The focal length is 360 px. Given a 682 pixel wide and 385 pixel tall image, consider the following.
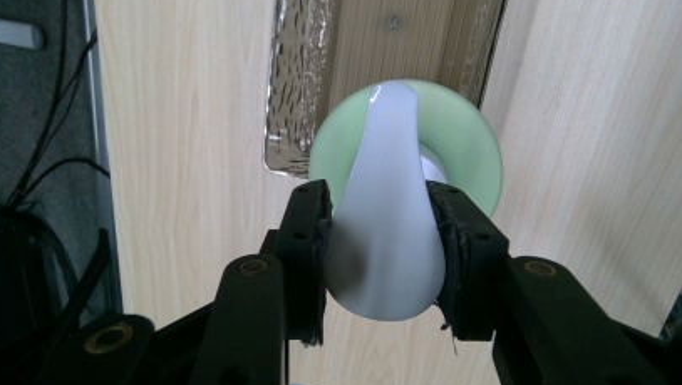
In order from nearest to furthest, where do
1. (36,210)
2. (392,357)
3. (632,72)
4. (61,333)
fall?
(632,72) → (392,357) → (61,333) → (36,210)

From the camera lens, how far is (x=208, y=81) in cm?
36.8

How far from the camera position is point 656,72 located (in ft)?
0.93

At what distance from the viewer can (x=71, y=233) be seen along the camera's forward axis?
4.458 ft

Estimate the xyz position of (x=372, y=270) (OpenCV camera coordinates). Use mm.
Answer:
(8, 19, 88)

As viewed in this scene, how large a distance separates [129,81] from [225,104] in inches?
4.49

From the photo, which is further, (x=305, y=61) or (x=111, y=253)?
(x=111, y=253)

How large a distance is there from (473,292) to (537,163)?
11.25 inches

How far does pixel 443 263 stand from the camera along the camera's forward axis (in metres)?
0.09

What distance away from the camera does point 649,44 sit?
10.91 inches

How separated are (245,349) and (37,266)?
1785 mm

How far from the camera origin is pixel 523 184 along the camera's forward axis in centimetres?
32.9

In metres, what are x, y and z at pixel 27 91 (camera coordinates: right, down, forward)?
(-1.045, -0.338, 1.202)

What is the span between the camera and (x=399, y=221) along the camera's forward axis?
9.0 centimetres

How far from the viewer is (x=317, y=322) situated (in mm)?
82

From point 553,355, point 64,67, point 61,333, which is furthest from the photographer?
point 61,333

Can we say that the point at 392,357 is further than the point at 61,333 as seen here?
No

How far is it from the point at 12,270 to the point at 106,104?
1.35 metres

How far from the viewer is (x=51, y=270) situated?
4.684ft

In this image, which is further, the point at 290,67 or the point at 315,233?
the point at 290,67

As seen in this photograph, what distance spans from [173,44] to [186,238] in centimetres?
21.7

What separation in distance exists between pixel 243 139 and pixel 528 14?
282 mm

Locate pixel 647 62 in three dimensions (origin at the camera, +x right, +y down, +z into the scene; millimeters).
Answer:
(240, -102, 281)
